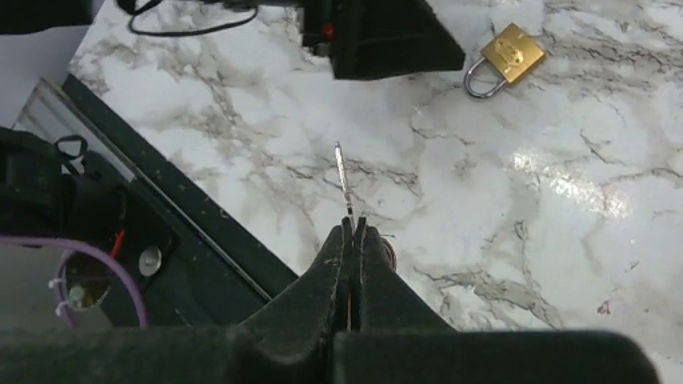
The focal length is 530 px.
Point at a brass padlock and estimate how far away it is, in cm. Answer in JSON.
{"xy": [512, 52], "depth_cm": 36.8}
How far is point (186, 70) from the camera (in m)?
0.561
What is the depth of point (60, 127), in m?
0.657
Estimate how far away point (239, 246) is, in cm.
46.2
